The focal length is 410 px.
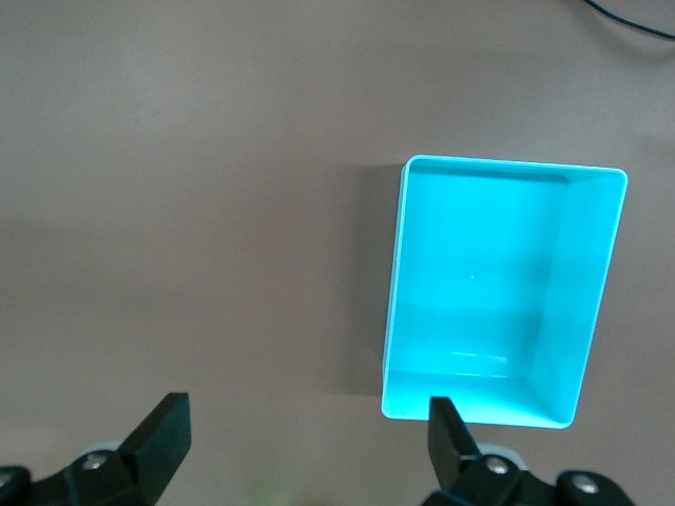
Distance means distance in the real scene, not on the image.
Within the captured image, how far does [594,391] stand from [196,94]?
0.702 m

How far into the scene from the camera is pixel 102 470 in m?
0.102

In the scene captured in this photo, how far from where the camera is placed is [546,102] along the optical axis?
1.689 ft

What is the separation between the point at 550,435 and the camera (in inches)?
24.52

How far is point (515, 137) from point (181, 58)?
1.431ft

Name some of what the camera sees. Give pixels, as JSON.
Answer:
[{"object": "cyan bin", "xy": [399, 265]}]

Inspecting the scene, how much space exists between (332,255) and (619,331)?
1.404 ft

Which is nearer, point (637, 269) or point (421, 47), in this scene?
point (421, 47)

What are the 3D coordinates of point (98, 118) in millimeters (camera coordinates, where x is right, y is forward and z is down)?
(-314, 527, -177)

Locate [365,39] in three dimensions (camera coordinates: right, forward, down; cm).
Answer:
(3.1, 50.2, -26.6)

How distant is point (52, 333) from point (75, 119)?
311mm

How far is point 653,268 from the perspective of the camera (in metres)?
0.561

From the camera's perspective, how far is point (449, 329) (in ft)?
1.924

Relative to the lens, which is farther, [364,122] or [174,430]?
[364,122]

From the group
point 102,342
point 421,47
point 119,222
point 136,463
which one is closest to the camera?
point 136,463

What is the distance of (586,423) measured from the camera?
2.025 ft

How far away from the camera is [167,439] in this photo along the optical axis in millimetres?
130

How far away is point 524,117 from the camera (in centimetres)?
52.0
